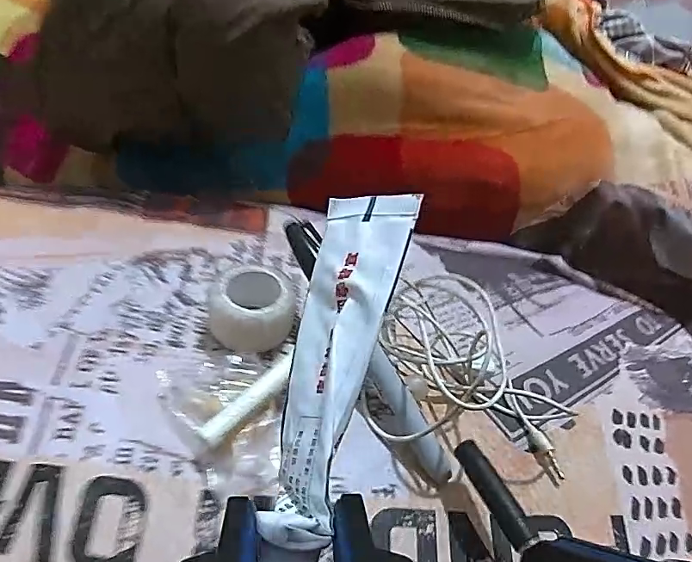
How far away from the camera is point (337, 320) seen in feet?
0.41

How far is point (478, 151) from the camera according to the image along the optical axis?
1.280 feet

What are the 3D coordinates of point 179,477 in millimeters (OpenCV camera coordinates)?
(-63, 73, 182)

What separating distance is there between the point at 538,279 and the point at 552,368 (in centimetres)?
7.7

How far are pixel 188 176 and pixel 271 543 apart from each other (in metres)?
0.34

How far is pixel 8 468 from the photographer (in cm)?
16.8

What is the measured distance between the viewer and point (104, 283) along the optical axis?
25.4 cm

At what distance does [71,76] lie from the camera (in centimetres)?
28.5

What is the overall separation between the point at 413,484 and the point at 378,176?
0.818 feet

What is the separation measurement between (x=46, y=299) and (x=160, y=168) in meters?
0.18

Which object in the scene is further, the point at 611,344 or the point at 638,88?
the point at 638,88

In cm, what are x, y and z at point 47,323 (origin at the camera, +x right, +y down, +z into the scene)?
(-14.5, 1.6, 22.8)

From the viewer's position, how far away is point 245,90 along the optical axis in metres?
0.29

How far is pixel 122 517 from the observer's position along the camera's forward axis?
0.543ft

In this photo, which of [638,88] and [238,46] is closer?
[238,46]

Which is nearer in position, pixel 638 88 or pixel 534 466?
pixel 534 466

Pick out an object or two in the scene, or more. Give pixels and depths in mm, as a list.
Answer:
- squeezed white tube (338, 331): 123 mm
- white marker (404, 411): 208 mm
- colourful blanket (424, 118): 389 mm
- tape roll (253, 306): 226 mm
- pen (495, 497): 173 mm
- white stick (244, 406): 192 mm

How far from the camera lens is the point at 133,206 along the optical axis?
30.9 cm
